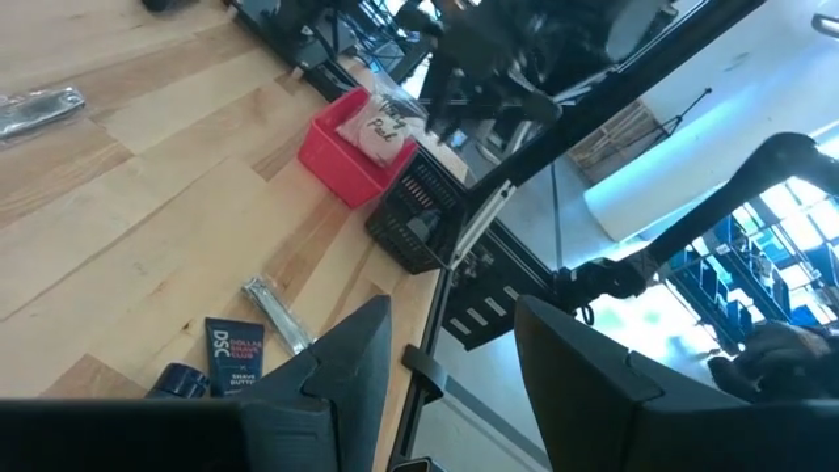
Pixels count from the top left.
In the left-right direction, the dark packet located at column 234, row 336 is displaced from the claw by 153 millimetres to the left.
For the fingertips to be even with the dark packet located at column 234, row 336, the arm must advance 178 millimetres.
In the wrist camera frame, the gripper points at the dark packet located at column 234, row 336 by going down.
